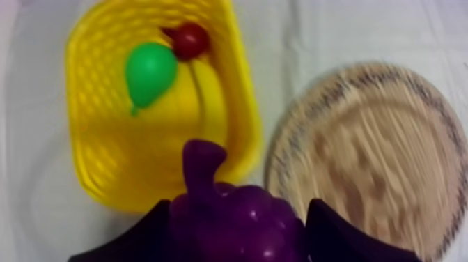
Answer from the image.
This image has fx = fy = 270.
Q: distance between the green pear at (150,69) and the small red fruit at (190,40)?
(A) 6.5 cm
(B) 25.0 cm
(C) 12.8 cm
(D) 3.3 cm
A
Width across the small red fruit at (190,40), please.
(A) 2.9 cm
(B) 4.9 cm
(C) 8.4 cm
B
What's the 3D distance the yellow banana at (201,97) to the basket at (160,153)?
(A) 6.1 cm
(B) 21.1 cm
(C) 14.0 cm
(D) 9.2 cm
D
